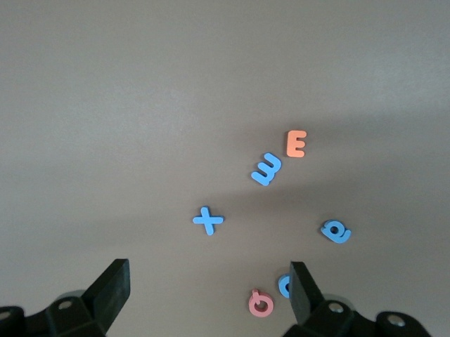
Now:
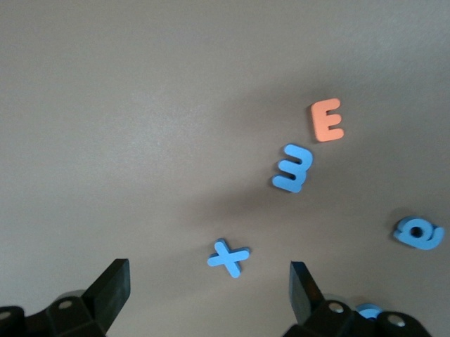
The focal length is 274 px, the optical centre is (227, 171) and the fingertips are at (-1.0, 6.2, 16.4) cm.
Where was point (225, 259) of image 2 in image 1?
[206, 220]
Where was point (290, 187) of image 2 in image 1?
[261, 181]
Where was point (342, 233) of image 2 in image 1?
[288, 221]
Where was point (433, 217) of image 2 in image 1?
[346, 222]
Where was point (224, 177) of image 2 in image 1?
[219, 165]
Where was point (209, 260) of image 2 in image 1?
[194, 218]
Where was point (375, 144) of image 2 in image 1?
[322, 166]
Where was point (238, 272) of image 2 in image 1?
[212, 232]
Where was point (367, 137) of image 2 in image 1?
[318, 161]
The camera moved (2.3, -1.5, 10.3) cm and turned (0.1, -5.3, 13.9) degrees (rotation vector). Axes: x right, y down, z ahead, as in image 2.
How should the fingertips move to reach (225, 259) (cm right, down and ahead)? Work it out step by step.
In image 1: (206, 220)
Lens distortion: small
Without the rotation = (206, 220) rotated by (-0.1, 5.3, -13.9) degrees = (244, 221)
Shift in y = 221 − 259 = -38 px
Pixels from centre = 221 − 171 = 50 px
Depth = (focal length × move down − pixels from centre × move ahead) ÷ shift = (274 × (-1.5) − 50 × 10.3) ÷ (-38) = (-411 − 515) ÷ (-38) = -926 ÷ (-38) = 24.4 cm
Right of the camera = (x − centre x) × depth ÷ focal length = (225 − 227) × 24.4 ÷ 274 = -0.2 cm
Down from the camera = (y − centre y) × depth ÷ focal length = (259 − 171) × 24.4 ÷ 274 = 7.8 cm
From the fingertips = (right, down, depth) − fingertips = (-0.2, 7.8, 24.4) − (-1.0, 6.2, 16.4) = (0.8, 1.6, 8.0) cm
Between the fingers? no
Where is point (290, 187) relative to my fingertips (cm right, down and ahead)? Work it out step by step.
In image 1: (261, 181)
Lens distortion: small
Without the rotation = (261, 181) rotated by (-0.1, 5.3, -13.9) degrees = (288, 170)
Shift in y = 170 − 187 = -17 px
Pixels from centre = 170 − 171 = -1 px
Depth = (focal length × move down − pixels from centre × move ahead) ÷ shift = (274 × (-1.5) − (-1) × 10.3) ÷ (-17) = (-411 − (-10.3)) ÷ (-17) = -400.7 ÷ (-17) = 23.6 cm
Right of the camera = (x − centre x) × depth ÷ focal length = (290 − 227) × 23.6 ÷ 274 = 5.4 cm
Down from the camera = (y − centre y) × depth ÷ focal length = (187 − 171) × 23.6 ÷ 274 = 1.4 cm
From the fingertips = (right, down, depth) − fingertips = (5.4, 1.4, 23.6) − (-1.0, 6.2, 16.4) = (6.4, -4.8, 7.2) cm
Between the fingers? no
